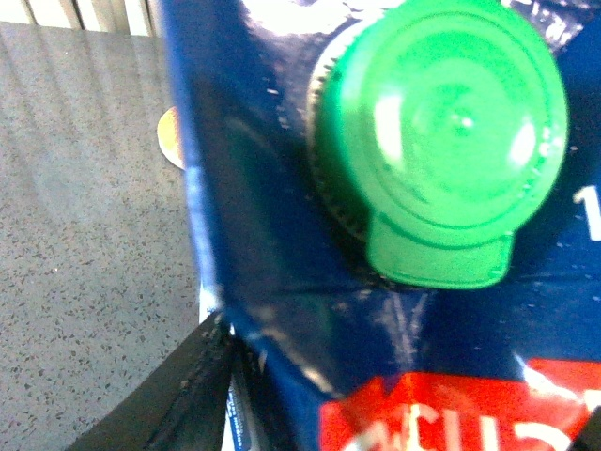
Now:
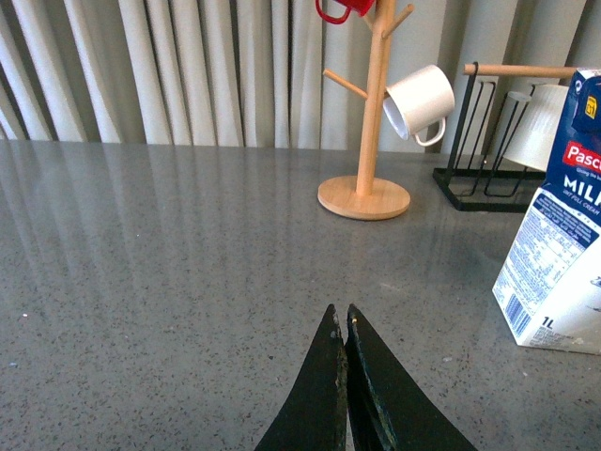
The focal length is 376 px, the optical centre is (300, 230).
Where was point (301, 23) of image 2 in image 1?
out of view
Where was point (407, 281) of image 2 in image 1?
hidden
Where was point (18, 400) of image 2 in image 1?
out of view
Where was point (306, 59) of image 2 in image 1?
out of view
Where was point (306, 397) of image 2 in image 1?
on the gripper
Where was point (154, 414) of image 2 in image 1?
out of view
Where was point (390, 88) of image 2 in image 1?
out of view
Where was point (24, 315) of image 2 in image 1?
out of view
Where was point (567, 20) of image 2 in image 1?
out of view
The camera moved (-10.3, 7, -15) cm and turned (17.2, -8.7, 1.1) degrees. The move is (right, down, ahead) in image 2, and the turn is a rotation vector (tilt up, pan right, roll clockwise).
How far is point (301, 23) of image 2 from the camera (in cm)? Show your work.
Match in image 1: out of view, so can't triangulate
Depth by eye ≈ 60.6 cm
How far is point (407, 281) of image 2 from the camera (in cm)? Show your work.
Match in image 1: hidden, so can't triangulate
Depth by eye ≈ 37.1 cm
